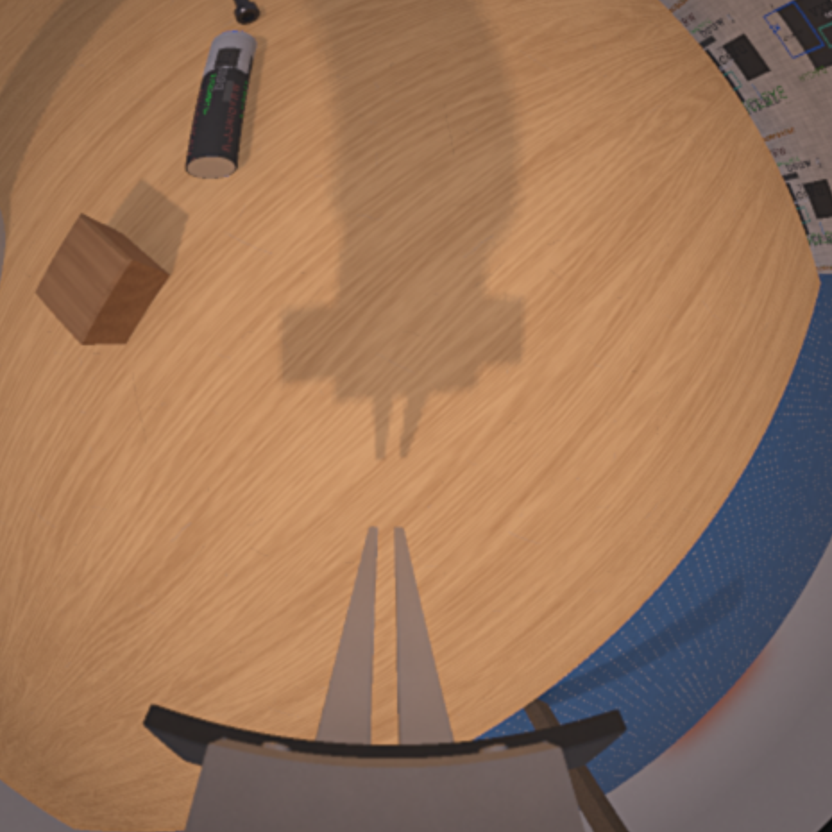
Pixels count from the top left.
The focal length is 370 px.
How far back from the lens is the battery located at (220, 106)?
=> 97 mm.
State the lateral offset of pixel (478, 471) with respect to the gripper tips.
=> My estimate is 39 mm right.
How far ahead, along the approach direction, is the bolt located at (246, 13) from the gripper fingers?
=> About 52 mm, forward only.
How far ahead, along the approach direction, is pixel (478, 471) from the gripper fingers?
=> 34 mm from the fingertips.
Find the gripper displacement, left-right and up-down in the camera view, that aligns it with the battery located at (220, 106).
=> 61 mm left and 155 mm up, then it's aligned.
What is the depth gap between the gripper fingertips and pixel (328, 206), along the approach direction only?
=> 44 mm forward.
